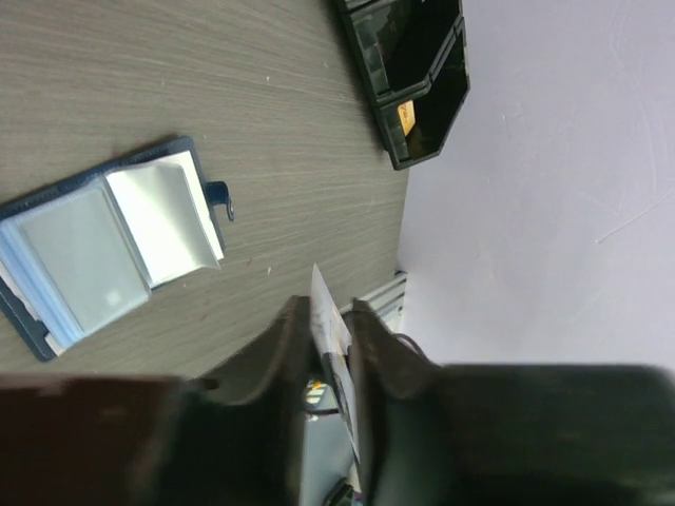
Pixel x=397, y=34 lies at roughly 0.54 m from the camera.
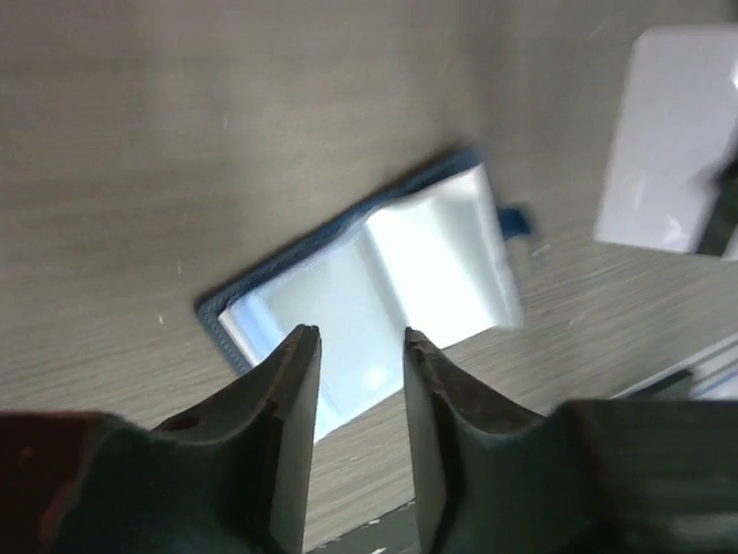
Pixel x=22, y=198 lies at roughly 0.16 m from the camera.
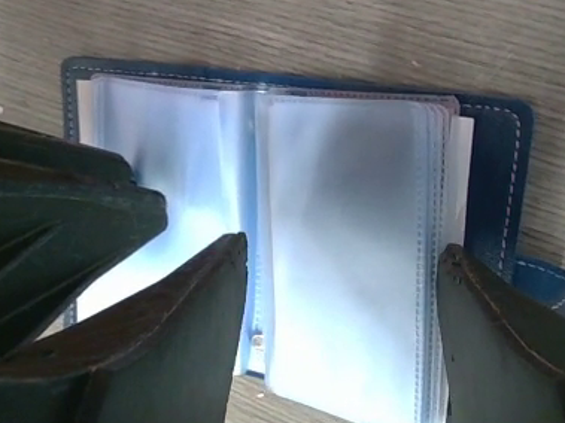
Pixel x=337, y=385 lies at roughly 0.18 m from the camera.
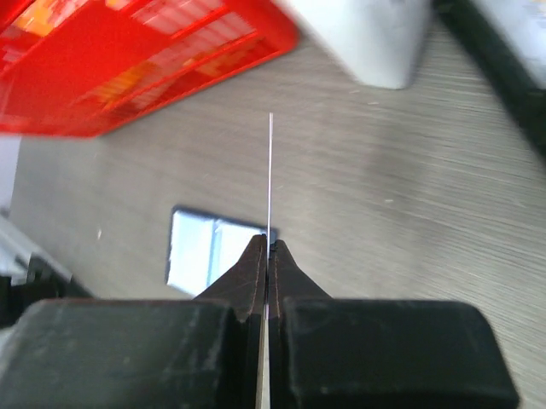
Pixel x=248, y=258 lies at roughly 0.11 m from the camera.
